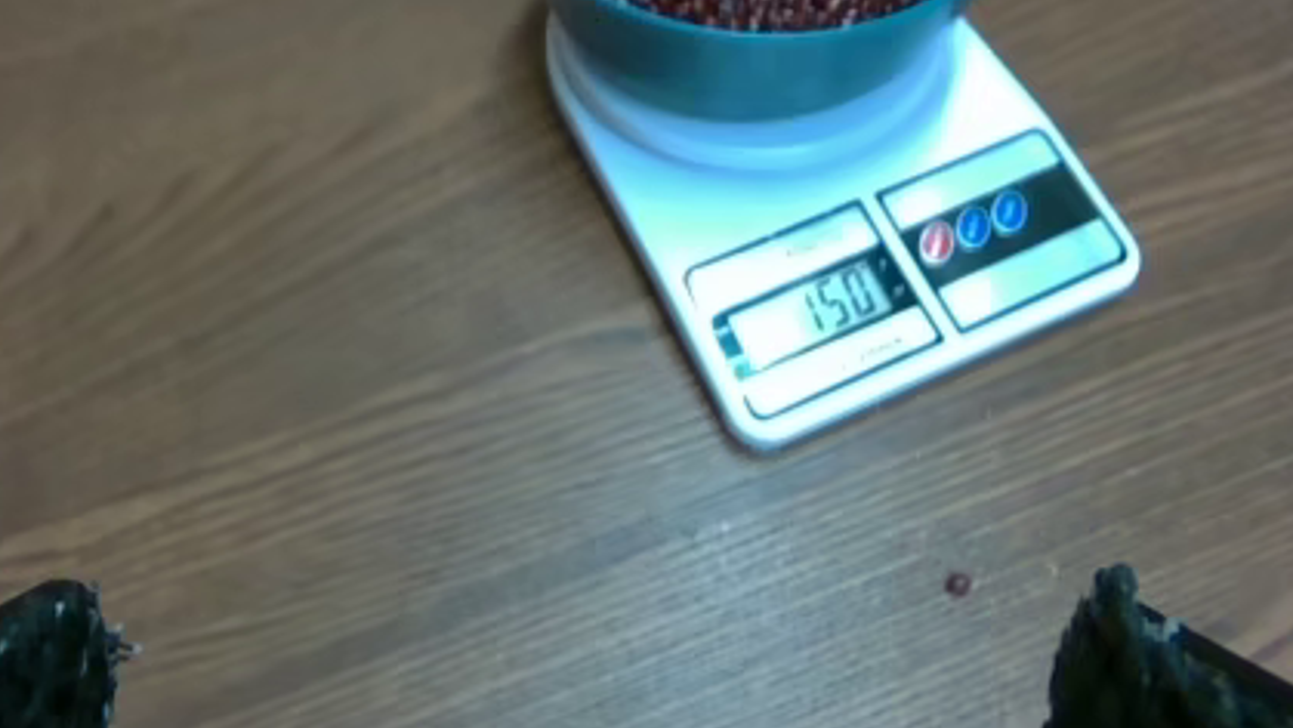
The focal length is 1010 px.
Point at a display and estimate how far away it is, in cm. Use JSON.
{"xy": [837, 300], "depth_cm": 32.8}
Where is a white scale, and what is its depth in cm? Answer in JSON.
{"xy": [874, 235], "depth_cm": 33.5}
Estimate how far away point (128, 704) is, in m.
0.291
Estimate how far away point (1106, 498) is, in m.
0.308
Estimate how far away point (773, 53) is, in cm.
27.6
